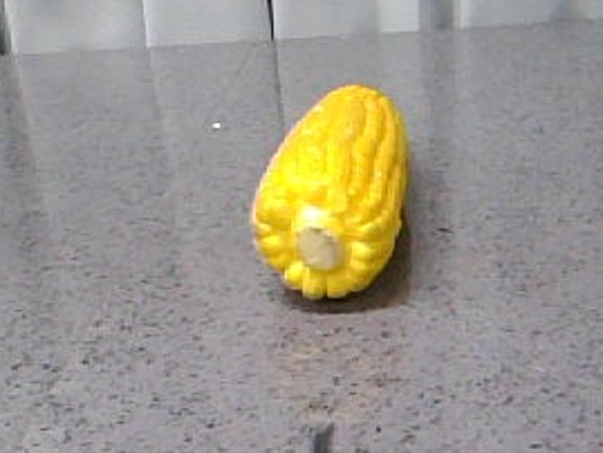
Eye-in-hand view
Let me know the depth of the spot at [545, 133].
A: 31.6 cm
B: 53.1 cm
Answer: B
What depth does the camera see the spot at [59, 45] at?
A: 43.4 cm
B: 143.9 cm
C: 79.1 cm
Answer: C
How much distance separates the camera from the spot at [169, 312]?
A: 65.3 cm
B: 38.1 cm
Answer: B
Which object has the greater depth, the spot at [279, 137] or the spot at [359, 290]?
A: the spot at [279, 137]
B: the spot at [359, 290]
Answer: A
